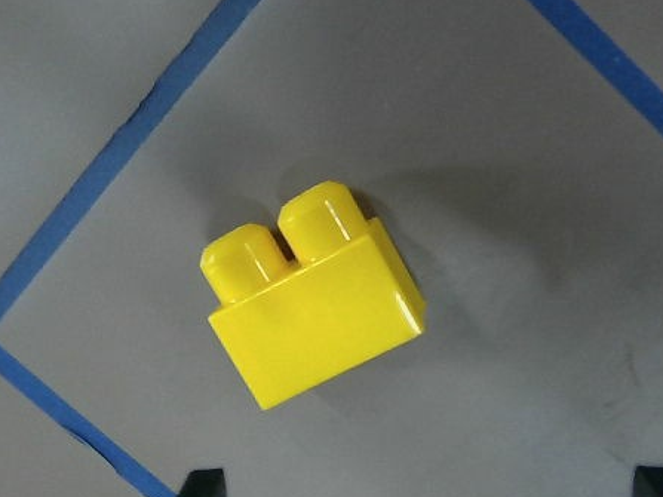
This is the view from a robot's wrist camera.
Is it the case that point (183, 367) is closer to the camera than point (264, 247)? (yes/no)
No

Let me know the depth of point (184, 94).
Approx. 239 mm

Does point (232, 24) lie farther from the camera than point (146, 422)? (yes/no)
No

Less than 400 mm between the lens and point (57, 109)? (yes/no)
Yes

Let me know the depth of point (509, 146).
Approx. 228 mm

